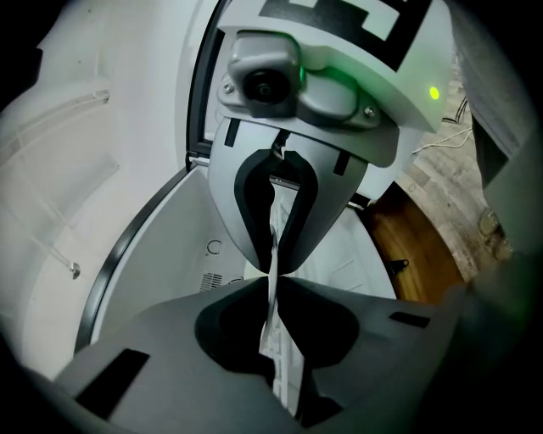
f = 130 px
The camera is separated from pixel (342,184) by 8.6 cm.
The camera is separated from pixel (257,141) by 8.7 cm.
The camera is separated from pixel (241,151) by 9.2 cm.
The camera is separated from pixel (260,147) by 8.9 cm.
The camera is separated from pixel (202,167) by 25.1 cm.
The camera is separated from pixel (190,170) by 22.9 cm.
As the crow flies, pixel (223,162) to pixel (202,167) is 20.2 cm.
